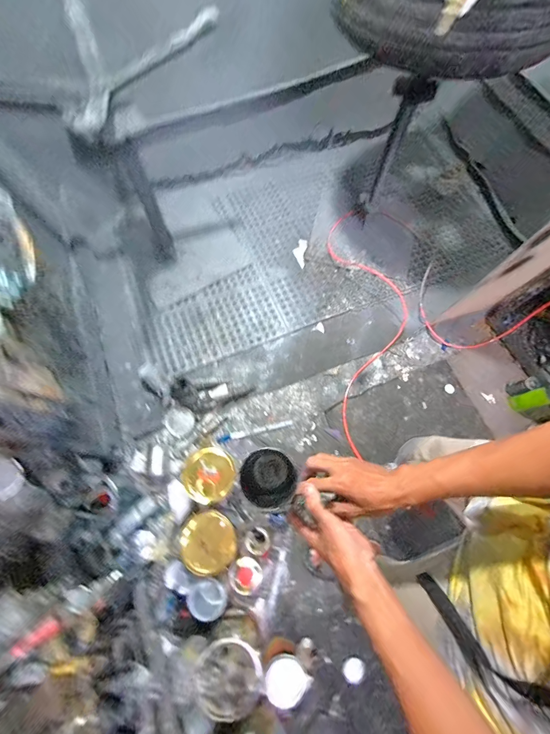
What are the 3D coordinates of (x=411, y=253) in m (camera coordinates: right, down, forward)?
(0.671, -0.557, 1.479)

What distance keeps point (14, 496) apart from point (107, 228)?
1342 millimetres

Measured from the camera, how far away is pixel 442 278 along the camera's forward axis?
1.443 meters

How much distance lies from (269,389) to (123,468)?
60.7cm

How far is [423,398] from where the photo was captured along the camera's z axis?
125.5 cm

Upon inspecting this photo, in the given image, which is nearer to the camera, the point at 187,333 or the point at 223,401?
the point at 223,401

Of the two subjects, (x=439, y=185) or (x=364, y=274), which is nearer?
(x=364, y=274)

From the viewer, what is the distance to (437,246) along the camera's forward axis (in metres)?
1.480

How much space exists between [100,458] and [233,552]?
1.708ft

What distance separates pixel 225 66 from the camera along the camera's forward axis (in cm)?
139.2

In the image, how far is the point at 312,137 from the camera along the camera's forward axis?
165.4 cm

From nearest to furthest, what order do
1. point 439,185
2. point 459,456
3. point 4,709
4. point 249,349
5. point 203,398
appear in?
point 459,456 → point 4,709 → point 203,398 → point 249,349 → point 439,185

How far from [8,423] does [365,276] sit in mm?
1399

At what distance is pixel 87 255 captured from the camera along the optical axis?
4.411ft

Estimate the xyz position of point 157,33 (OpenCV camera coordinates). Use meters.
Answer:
(-0.523, -1.480, 1.335)

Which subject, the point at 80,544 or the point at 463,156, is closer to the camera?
the point at 80,544

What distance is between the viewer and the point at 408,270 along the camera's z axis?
147.1 cm

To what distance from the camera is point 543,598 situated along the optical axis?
1.319 feet

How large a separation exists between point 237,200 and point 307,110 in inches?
22.13

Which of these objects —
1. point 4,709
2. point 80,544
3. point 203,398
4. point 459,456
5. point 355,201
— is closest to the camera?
point 459,456

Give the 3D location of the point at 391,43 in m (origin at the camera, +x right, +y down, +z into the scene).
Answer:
(0.278, -0.771, 0.717)

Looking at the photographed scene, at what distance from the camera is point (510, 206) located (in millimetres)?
1489

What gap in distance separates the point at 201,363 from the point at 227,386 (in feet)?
0.566
